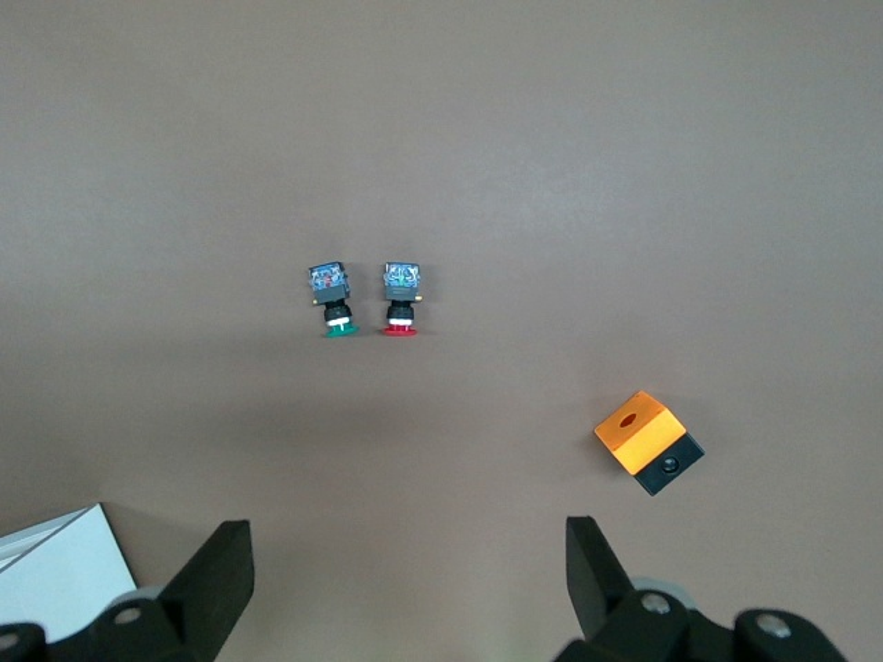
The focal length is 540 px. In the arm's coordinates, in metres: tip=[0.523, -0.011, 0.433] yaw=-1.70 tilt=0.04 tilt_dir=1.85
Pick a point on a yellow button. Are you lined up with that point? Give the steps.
Yellow button: at (642, 428)
Spot straight below the gripper: (444, 335)
Error right in the picture ≈ 0.200 m
Error up in the picture ≈ -0.088 m
Picture right, in the arm's axes = (cos(yaw), sin(yaw)) = (cos(-1.70), sin(-1.70)) = (-0.129, -0.992)
Picture up, in the arm's axes = (-sin(yaw), cos(yaw)) = (0.992, -0.129)
Move = error right × picture right + error up × picture up = 0.200 × (-0.129, -0.992) + (-0.088) × (0.992, -0.129) = (-0.113, -0.187) m
New position = tip + move = (0.523, -0.011) + (-0.113, -0.187) = (0.410, -0.198) m
Length of the move = √((-0.113)² + (-0.187)²) = 0.218 m
Lined up (within 0.02 m)? 0.218 ≥ 0.02, so no
